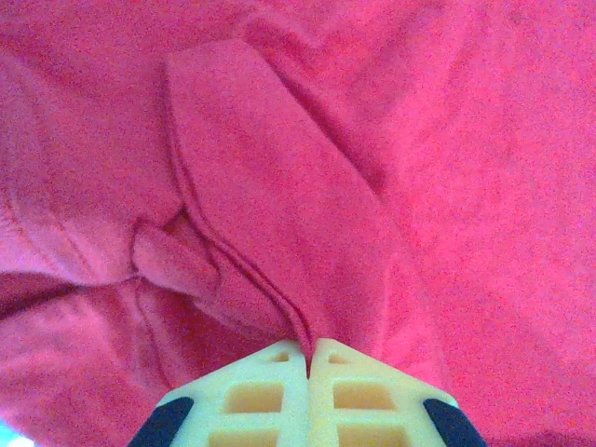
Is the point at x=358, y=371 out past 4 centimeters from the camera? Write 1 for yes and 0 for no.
1
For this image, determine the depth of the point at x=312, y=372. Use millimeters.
73 millimeters
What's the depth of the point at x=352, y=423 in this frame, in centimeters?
5.8 centimeters
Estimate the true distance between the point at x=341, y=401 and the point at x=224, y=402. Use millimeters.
23 millimeters
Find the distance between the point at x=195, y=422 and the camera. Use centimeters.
5.7 centimeters
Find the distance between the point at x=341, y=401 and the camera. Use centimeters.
7.1 centimeters
